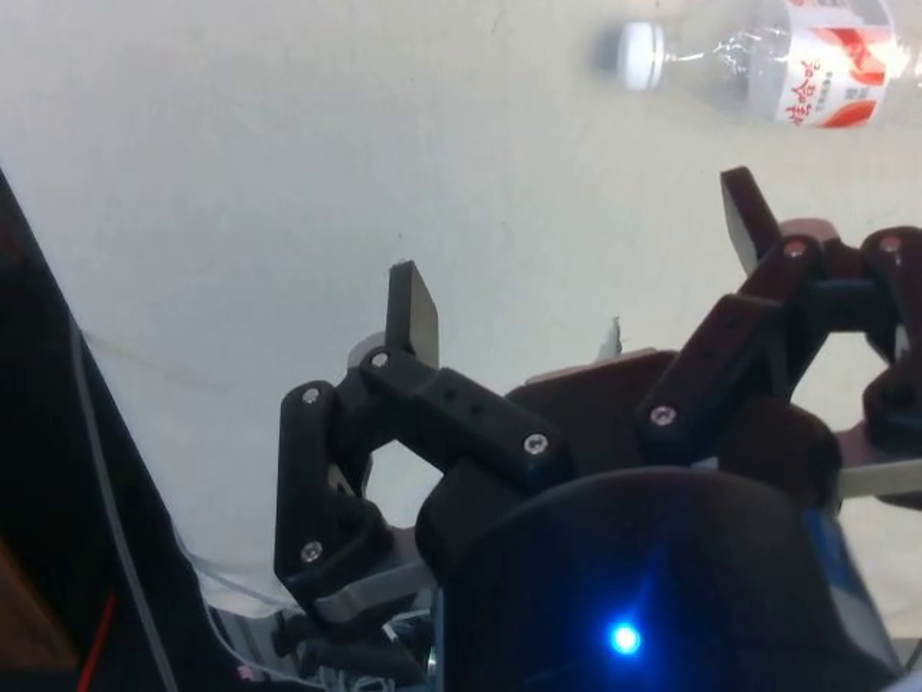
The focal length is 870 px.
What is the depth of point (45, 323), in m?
1.24
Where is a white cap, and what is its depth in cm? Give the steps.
Pixel: (641, 51)
Edge pixels: (618, 56), (664, 56)
Apparent size = 664 - 618 = 46 px
Physical size: about 2.2 cm
Distance from the camera = focal length * physical size / apparent size = 870 * 2.2 / 46 = 41.6 cm
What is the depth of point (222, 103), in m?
0.50
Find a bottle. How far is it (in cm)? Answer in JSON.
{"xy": [801, 64], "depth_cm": 40.7}
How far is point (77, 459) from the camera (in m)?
1.14
